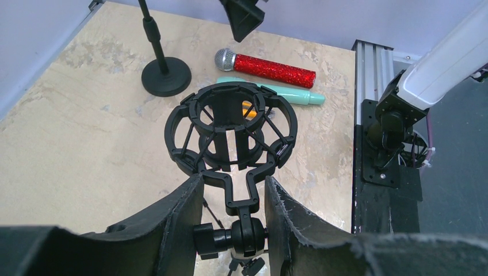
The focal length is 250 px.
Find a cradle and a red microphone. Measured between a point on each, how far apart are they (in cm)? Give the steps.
Cradle: at (230, 129), depth: about 16.2 cm
Red microphone: at (270, 66), depth: about 55.7 cm
Difference in the image plane: about 17.1 cm
Depth difference = 55.7 - 16.2 = 39.5 cm
Distance = sqrt(difference in the image plane^2 + depth difference^2) = sqrt(17.1^2 + 39.5^2) = 43.0 cm
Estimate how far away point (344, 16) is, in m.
0.612
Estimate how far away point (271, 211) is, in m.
0.093
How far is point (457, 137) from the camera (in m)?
0.526
